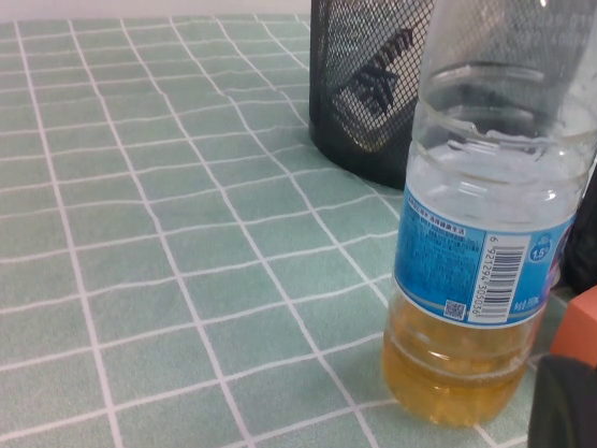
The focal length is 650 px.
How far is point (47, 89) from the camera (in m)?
0.513
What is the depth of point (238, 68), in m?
0.583
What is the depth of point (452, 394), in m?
0.263
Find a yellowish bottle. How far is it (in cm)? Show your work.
Pixel: (483, 215)
Edge pixels: (403, 190), (574, 218)
Size in the image = sqrt((574 - 403)**2 + (218 - 190)**2) = 173 px
Real size ~ 6.0 cm
Depth = focal length * real size / size in the image = 650 * 6.0 / 173 = 22.5 cm
